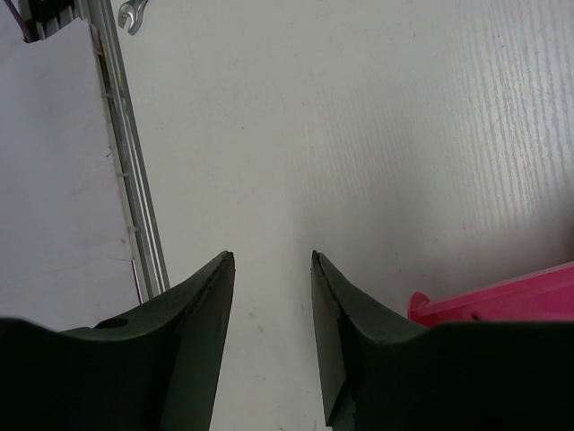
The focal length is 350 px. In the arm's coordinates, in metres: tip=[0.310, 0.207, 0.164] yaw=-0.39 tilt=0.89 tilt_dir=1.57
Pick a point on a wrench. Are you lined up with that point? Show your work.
Wrench: pixel (134, 13)
Where the gripper would land if it went straight down: (358, 228)
Offset right in the picture: about -0.244 m
Offset up in the picture: about 0.218 m
Picture right, in the arm's axes = (cos(yaw), sin(yaw)) = (cos(-0.39), sin(-0.39)) = (0.925, -0.380)
Picture up, in the arm's axes = (-sin(yaw), cos(yaw)) = (0.380, 0.925)
Move = offset right * picture right + offset up * picture up = -0.244 * (0.925, -0.380) + 0.218 * (0.380, 0.925) = (-0.143, 0.294) m
Goal = tip + move = (0.310, 0.207) + (-0.143, 0.294) = (0.167, 0.501) m
Length of the move = sqrt((-0.143)^2 + 0.294^2) = 0.327 m
Lined up (within 0.02 m)? 0.327 >= 0.02, so no
